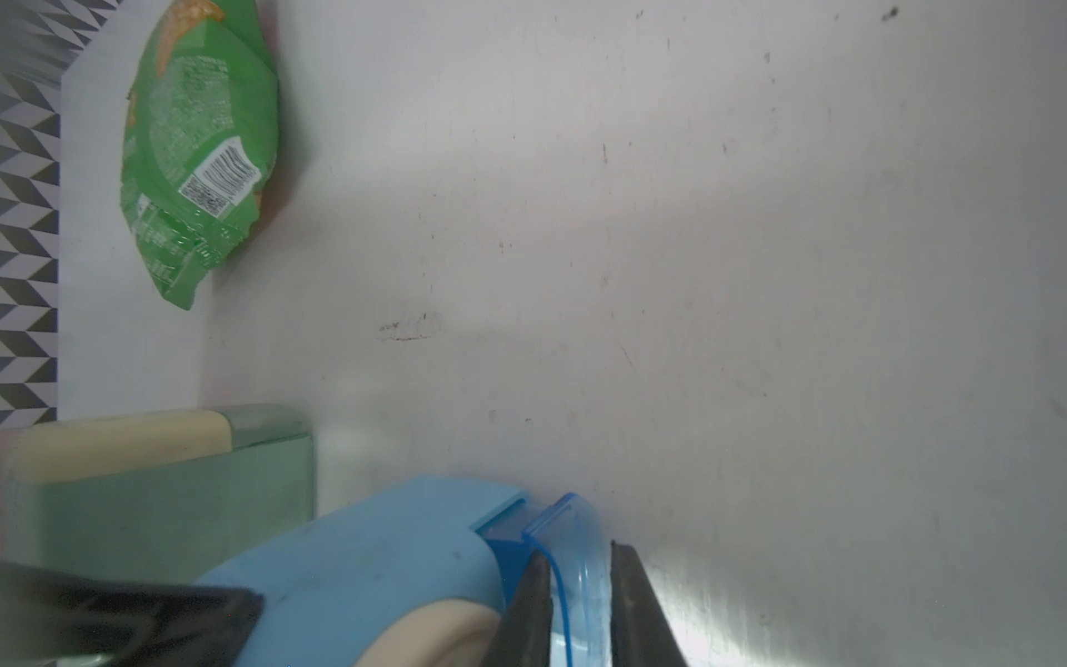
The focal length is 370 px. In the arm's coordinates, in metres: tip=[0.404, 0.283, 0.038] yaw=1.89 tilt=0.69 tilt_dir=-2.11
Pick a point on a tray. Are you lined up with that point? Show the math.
Tray: pixel (577, 536)
Where the gripper would land, going straight down: (605, 526)
Error right in the picture ≈ -0.006 m
Error up in the picture ≈ -0.001 m
Picture right, in the arm's axes = (cos(yaw), sin(yaw)) = (cos(1.89), sin(1.89)) = (-0.314, 0.949)
Picture up, in the arm's axes = (-sin(yaw), cos(yaw)) = (-0.949, -0.314)
Move = error right · picture right + error up · picture up = -0.006 · (-0.314, 0.949) + (-0.001) · (-0.949, -0.314) = (0.003, -0.005) m
New position = tip + move = (0.404, 0.283) + (0.003, -0.005) = (0.407, 0.278) m
Distance to move = √(0.003² + (-0.005)²) = 0.006 m
Lined up (within 0.02 m)? 0.006 < 0.02, so yes
